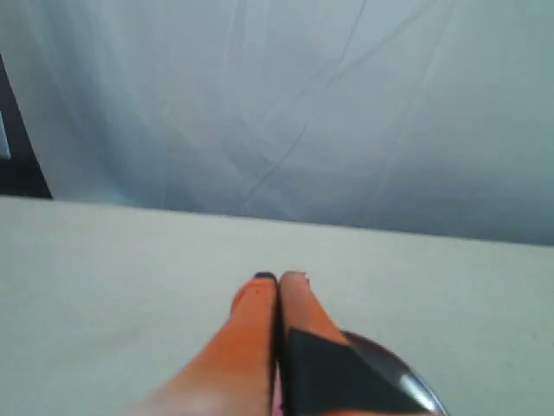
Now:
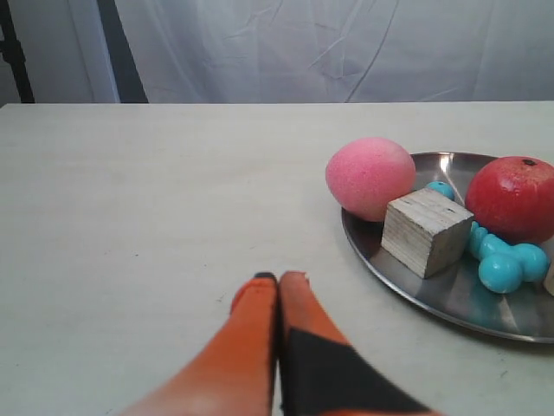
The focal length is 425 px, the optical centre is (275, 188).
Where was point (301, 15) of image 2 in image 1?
[217, 107]
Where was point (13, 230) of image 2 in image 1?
out of view
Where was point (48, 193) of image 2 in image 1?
out of view
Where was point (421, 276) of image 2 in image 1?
out of view
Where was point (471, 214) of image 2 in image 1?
out of view
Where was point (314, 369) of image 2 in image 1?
on the gripper
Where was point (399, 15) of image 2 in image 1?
[313, 122]
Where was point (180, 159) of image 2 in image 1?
[58, 304]
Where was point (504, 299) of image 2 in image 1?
out of view
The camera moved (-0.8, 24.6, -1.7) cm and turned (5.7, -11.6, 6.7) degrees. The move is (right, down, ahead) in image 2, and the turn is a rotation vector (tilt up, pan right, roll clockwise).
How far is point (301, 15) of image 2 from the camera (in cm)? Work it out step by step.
Same point in image 1: (217, 107)
Lens distortion: small
Without the rotation = (217, 107) rotated by (-5.7, 11.6, -6.7) degrees = (297, 153)
Shift in y = 153 - 15 = 138 px
Pixels from centre = 153 - 188 = -35 px
Depth = (focal length × move down - pixels from centre × move ahead) / shift = (425 × 24.6 - (-35) × (-1.7)) / 138 = (10455 - 59.5) / 138 = 10395.5 / 138 = 75.3 cm
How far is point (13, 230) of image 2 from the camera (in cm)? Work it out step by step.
Same point in image 1: out of view, so can't triangulate
Depth by eye ≈ 41.8 cm
